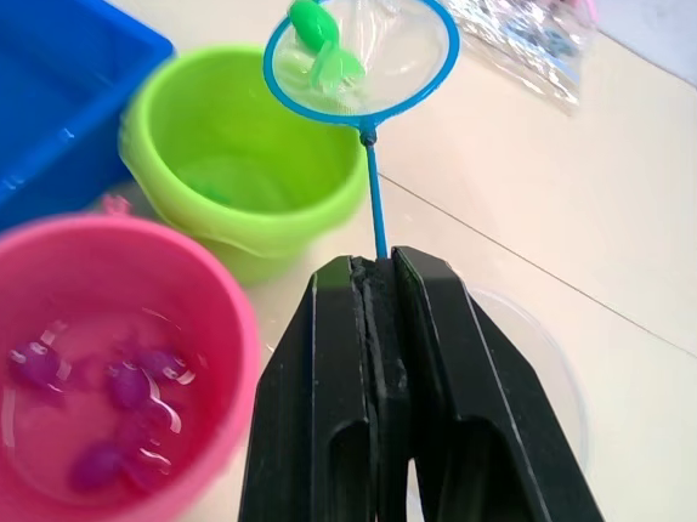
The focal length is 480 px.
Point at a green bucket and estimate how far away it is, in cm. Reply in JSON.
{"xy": [250, 177], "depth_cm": 29.3}
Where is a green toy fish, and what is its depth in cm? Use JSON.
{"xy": [336, 66], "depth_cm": 17.8}
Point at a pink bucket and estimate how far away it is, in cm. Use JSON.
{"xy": [96, 270], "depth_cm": 19.6}
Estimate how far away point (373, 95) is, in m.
0.17
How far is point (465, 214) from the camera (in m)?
0.37
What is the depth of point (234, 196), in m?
0.28
